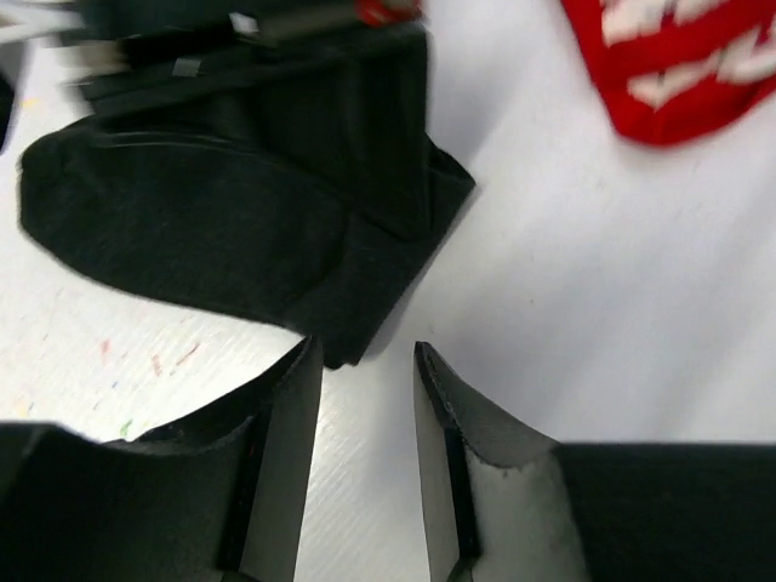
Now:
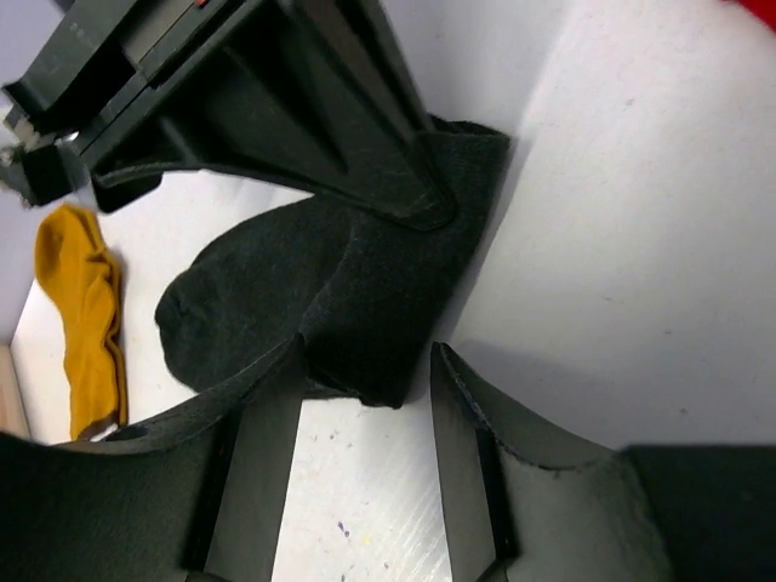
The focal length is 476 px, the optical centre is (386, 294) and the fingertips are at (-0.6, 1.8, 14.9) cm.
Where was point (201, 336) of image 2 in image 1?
[89, 209]
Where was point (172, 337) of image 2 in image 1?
[41, 194]
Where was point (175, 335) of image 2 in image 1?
[46, 193]
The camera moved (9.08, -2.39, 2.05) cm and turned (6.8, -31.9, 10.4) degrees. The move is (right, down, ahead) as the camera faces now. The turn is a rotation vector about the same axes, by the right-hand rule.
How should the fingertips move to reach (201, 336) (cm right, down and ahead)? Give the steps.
In image 1: (89, 209)
Lens distortion: small
Without the rotation = (89, 209) rotated by (-6.8, 31.9, -10.4) degrees = (382, 300)
Parallax in x = 382 - 201 = 181 px
Pixels from centre = 382 - 386 = -4 px
Depth = (focal length * move right - pixels from centre * move ahead) / parallax = (476 * 9.08 - (-4) * 2.05) / 181 = (4322.08 - (-8.2)) / 181 = 4330.28 / 181 = 23.9 cm
Right of the camera = (x - centre x) * depth / focal length = (201 - 386) * 23.9 / 476 = -9.3 cm
Down from the camera = (y - centre y) * depth / focal length = (336 - 294) * 23.9 / 476 = 2.1 cm
From the fingertips = (right, down, depth) - fingertips = (-9.3, 2.1, 23.9) - (-0.6, 1.8, 14.9) = (-8.7, 0.3, 9.0) cm
Between the fingers? no
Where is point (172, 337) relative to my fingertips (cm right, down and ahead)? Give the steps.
In image 1: (41, 194)
Lens distortion: small
Without the rotation = (41, 194) rotated by (-6.8, 31.9, -10.4) degrees = (348, 296)
Parallax in x = 348 - 172 = 176 px
Pixels from centre = 348 - 386 = -38 px
Depth = (focal length * move right - pixels from centre * move ahead) / parallax = (476 * 9.08 - (-38) * 2.05) / 176 = (4322.08 - (-77.9)) / 176 = 4399.98 / 176 = 25.0 cm
Right of the camera = (x - centre x) * depth / focal length = (172 - 386) * 25.0 / 476 = -11.2 cm
Down from the camera = (y - centre y) * depth / focal length = (337 - 294) * 25.0 / 476 = 2.3 cm
From the fingertips = (right, down, depth) - fingertips = (-11.2, 2.3, 25.0) - (-0.6, 1.8, 14.9) = (-10.6, 0.5, 10.1) cm
Between the fingers? no
